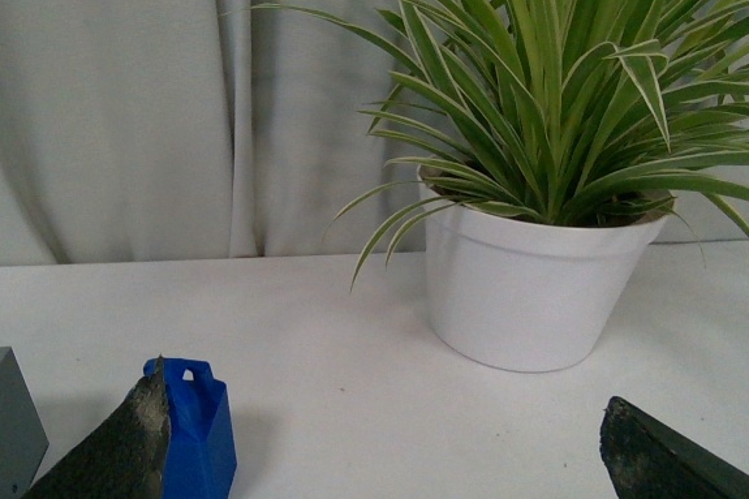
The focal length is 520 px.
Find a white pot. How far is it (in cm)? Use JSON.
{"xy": [528, 279], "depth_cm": 34.7}
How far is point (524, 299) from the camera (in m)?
0.359
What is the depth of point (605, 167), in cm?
34.3
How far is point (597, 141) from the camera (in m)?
0.319
